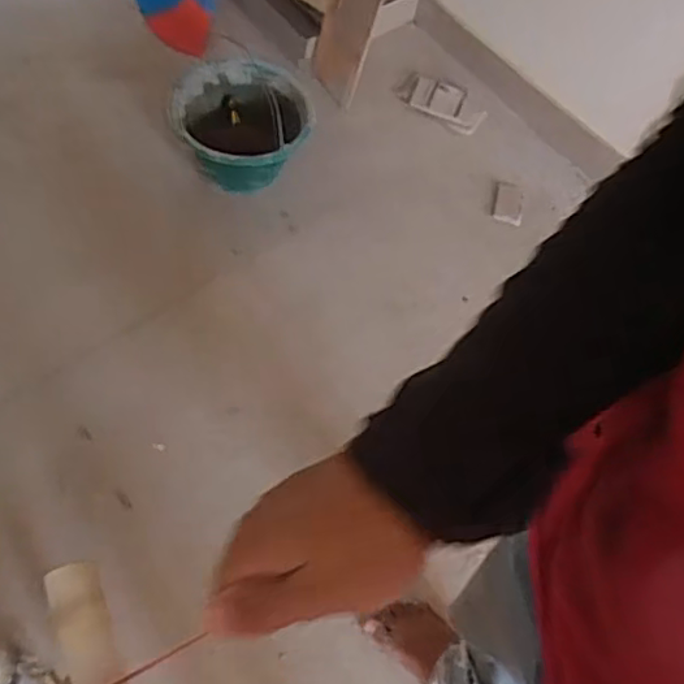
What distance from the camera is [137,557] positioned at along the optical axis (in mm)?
1159

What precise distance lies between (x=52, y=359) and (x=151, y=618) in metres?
0.48

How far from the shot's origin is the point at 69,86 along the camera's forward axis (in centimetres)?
166.8

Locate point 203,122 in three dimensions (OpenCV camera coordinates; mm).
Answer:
(-276, -438, 1417)

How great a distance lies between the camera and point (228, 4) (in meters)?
1.66

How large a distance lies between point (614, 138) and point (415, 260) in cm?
51.7

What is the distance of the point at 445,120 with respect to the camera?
5.588 feet

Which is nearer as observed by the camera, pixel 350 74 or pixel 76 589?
pixel 76 589

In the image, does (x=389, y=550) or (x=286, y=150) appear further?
(x=286, y=150)

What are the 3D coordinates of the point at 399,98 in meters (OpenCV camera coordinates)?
(0.138, -0.590, 1.728)

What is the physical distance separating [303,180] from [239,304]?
1.056 feet

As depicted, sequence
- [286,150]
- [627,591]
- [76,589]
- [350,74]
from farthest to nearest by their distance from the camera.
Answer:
1. [350,74]
2. [286,150]
3. [76,589]
4. [627,591]

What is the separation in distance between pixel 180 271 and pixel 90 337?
0.694 feet

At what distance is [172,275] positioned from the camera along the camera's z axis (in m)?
1.41

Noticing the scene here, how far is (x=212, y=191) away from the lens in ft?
4.91

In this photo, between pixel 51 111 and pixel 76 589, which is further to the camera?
pixel 51 111

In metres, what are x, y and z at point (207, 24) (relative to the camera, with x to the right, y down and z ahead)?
(-0.328, -0.776, 1.718)

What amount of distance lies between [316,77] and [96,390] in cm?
83.3

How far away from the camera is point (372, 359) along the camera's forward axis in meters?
1.45

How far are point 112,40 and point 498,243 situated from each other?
3.413 feet

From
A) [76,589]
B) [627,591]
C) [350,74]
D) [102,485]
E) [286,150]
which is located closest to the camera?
[627,591]

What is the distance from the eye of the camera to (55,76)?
167.7 centimetres

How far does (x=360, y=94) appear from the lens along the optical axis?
168.1 cm
